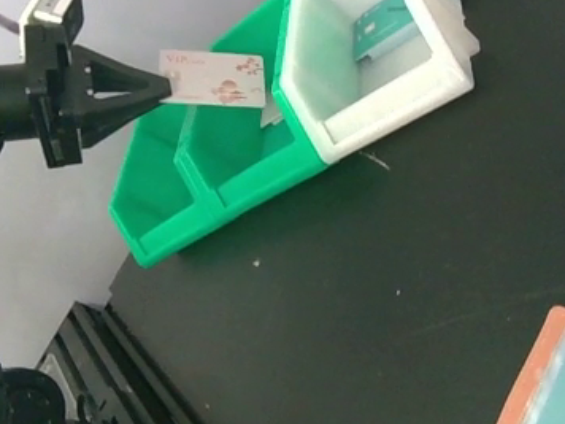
Which direction, left or right, aligns the end effector with the card at (202, 77)? -> left
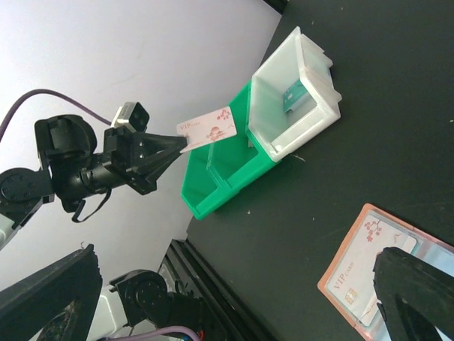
Which direction, left or right, aligns the end effector with the pale card at (212, 127)? -> left
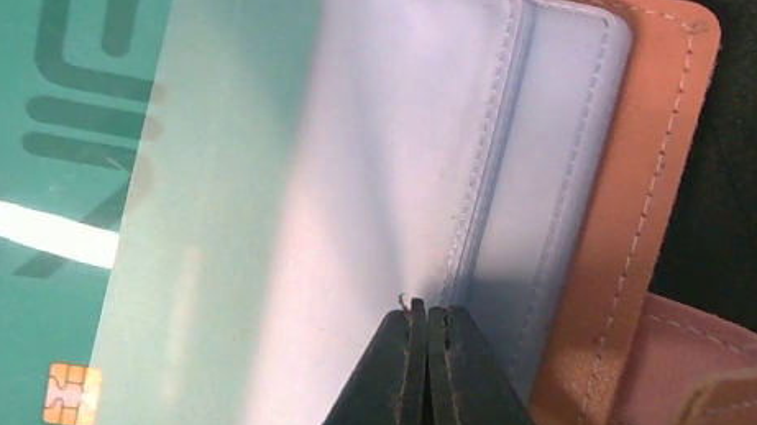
Which direction, left or right, aligns the end effector with the teal card at (46, 100)? -> left
